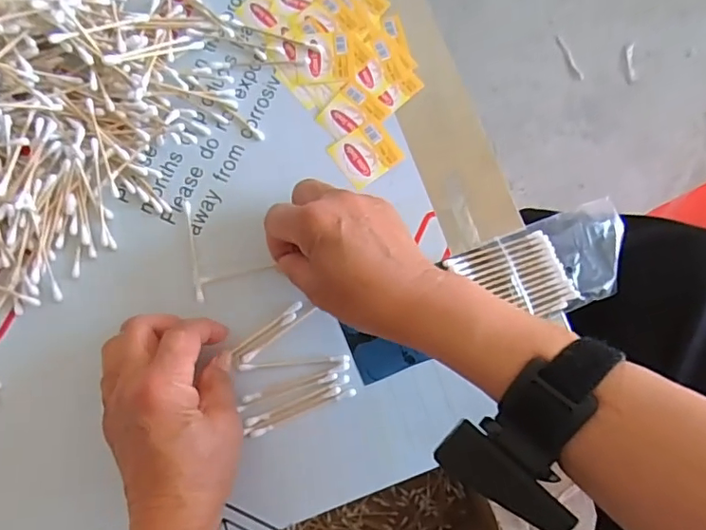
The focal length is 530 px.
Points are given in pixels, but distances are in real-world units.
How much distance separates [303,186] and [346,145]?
0.212ft

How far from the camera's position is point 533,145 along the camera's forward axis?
88.1 cm

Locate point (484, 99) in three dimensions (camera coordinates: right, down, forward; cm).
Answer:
(22.4, -28.2, 90.8)

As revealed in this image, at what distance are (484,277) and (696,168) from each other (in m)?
0.717

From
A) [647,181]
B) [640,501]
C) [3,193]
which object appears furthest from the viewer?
[647,181]

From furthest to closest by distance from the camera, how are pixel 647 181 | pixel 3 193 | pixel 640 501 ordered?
pixel 647 181
pixel 3 193
pixel 640 501

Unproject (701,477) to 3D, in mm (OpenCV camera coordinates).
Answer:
(138, 84, 212)

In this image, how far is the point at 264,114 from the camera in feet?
1.277

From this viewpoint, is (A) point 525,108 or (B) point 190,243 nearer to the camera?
(B) point 190,243

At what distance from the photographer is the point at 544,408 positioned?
0.250 meters

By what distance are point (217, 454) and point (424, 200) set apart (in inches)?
8.43

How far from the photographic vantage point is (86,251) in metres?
0.364

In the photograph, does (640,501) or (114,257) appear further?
(114,257)

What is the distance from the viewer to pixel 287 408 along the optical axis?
1.148 feet

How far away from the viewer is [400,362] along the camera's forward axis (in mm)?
362

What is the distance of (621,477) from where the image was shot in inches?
9.14

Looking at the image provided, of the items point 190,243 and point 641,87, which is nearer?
point 190,243

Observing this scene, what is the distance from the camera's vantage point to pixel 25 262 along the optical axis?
356mm

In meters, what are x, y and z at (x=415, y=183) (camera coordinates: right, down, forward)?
(0.045, -0.058, 0.383)

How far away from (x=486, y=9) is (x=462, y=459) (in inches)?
34.49

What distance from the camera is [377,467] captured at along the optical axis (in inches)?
13.68

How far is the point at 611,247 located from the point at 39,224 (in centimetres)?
39.4

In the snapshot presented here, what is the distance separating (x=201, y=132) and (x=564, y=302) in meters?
0.281
